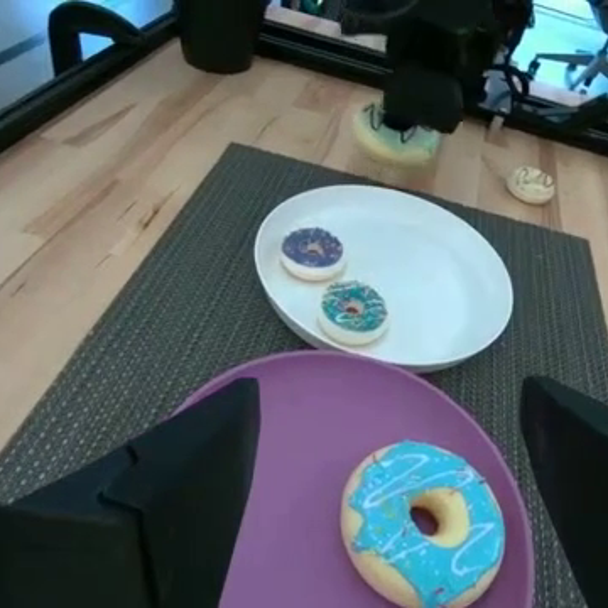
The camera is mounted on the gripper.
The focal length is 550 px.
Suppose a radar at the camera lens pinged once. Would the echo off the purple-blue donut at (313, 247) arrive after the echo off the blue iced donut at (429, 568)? yes
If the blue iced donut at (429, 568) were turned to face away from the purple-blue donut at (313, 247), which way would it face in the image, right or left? right
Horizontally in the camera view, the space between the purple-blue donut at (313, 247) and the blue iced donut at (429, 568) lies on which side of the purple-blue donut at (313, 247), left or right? right
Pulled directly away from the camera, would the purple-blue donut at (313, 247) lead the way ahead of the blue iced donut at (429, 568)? yes
